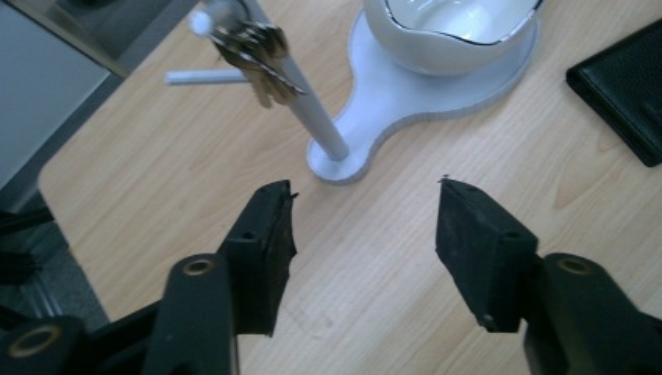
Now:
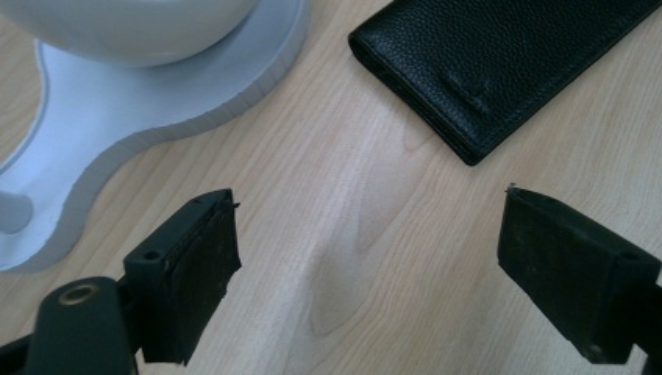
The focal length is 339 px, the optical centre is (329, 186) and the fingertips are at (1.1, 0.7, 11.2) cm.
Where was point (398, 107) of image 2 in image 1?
[596, 120]
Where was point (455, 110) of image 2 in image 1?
[647, 127]
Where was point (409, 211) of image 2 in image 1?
[596, 189]
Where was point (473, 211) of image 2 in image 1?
[646, 196]
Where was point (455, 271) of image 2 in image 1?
[626, 231]
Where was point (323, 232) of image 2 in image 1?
[531, 193]
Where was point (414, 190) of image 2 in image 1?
[602, 177]
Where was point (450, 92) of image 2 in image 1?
[645, 116]
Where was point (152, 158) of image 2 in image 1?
[416, 130]
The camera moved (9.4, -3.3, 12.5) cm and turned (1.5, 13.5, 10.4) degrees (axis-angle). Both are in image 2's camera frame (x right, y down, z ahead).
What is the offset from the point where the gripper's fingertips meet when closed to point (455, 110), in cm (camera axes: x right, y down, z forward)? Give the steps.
Match in image 1: (647, 127)
Lens distortion: small
With the camera's turn undone = (647, 127) rotated by (-1.5, -13.5, -10.4) degrees = (510, 104)
Disparity in x = 510 − 455 = 55 px
Pixels from centre = 510 − 329 = 181 px
Depth = (focal length × move right − pixels from centre × move ahead) / disparity = (339 × 9.4 − 181 × 12.5) / 55 = (3186.6 − 2262.5) / 55 = 924.1 / 55 = 16.8 cm
Right of the camera = (x − centre x) × depth / focal length = (455 − 329) × 16.8 / 339 = 6.2 cm
Down from the camera = (y − centre y) × depth / focal length = (110 − 186) × 16.8 / 339 = -3.8 cm
From the fingertips = (right, down, depth) − fingertips = (6.2, -3.8, 16.8) − (1.1, 0.7, 11.2) = (5.1, -4.5, 5.6) cm
Between the fingers? no
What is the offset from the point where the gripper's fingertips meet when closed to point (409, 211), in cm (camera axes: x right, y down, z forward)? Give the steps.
Match in image 1: (596, 189)
Lens distortion: small
With the camera's turn undone = (596, 189) rotated by (-1.5, -13.5, -10.4) degrees = (483, 162)
Disparity in x = 483 − 409 = 74 px
Pixels from centre = 483 − 329 = 154 px
Depth = (focal length × move right − pixels from centre × move ahead) / disparity = (339 × 9.4 − 154 × 12.5) / 74 = (3186.6 − 1925) / 74 = 1261.6 / 74 = 17.0 cm
Right of the camera = (x − centre x) × depth / focal length = (409 − 329) × 17.0 / 339 = 4.0 cm
Down from the camera = (y − centre y) × depth / focal length = (211 − 186) × 17.0 / 339 = 1.3 cm
From the fingertips = (right, down, depth) − fingertips = (4.0, 1.3, 17.0) − (1.1, 0.7, 11.2) = (2.9, 0.6, 5.8) cm
Between the fingers? no
